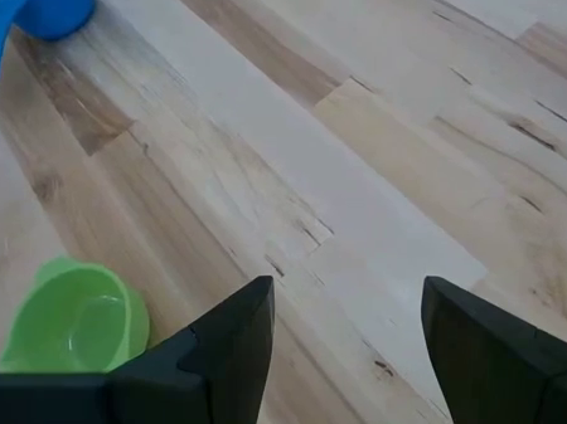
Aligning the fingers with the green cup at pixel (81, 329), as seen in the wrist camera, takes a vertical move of 0.078 m down.
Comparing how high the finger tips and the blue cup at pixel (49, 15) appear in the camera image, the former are lower.
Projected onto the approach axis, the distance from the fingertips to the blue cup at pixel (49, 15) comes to 0.269 m.
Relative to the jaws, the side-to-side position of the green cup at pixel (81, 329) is 0.140 m left.
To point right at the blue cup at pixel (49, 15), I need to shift 0.223 m left and 0.101 m up.
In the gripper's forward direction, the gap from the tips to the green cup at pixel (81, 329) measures 0.097 m.
